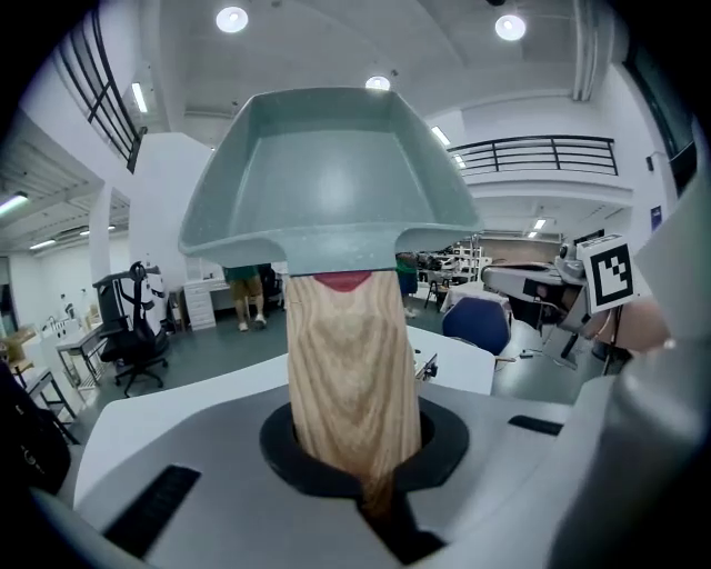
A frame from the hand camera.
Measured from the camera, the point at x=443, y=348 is 59 cm away.
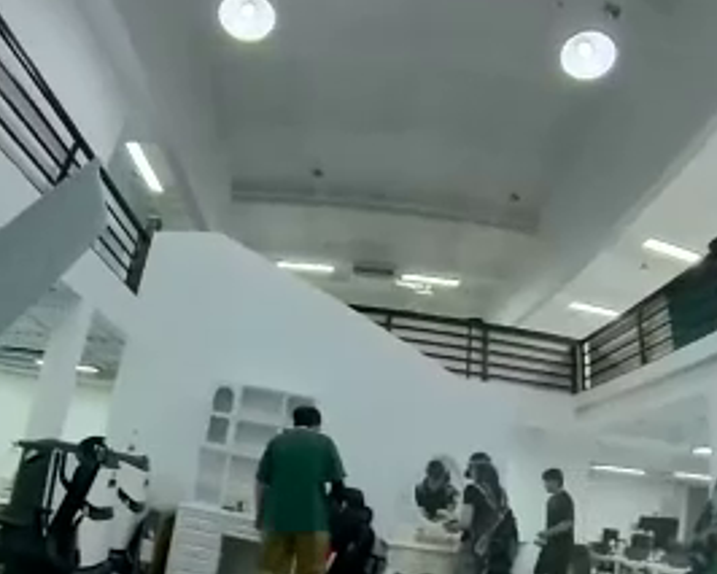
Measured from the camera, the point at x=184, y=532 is 246 cm away.
